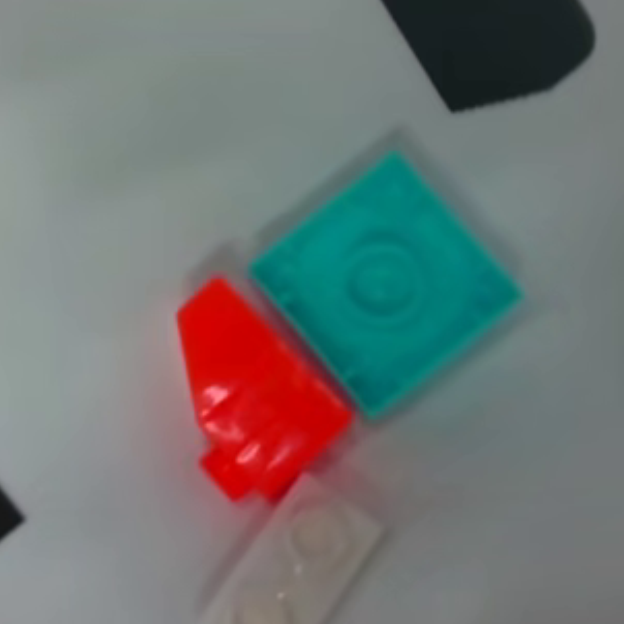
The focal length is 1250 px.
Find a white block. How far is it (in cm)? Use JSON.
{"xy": [292, 583], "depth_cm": 19.6}
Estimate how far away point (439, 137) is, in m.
0.217
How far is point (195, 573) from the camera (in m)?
0.207
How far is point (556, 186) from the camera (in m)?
0.214
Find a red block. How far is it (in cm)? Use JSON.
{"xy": [259, 401], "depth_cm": 19.7}
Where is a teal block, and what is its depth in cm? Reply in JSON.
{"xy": [385, 282], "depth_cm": 20.4}
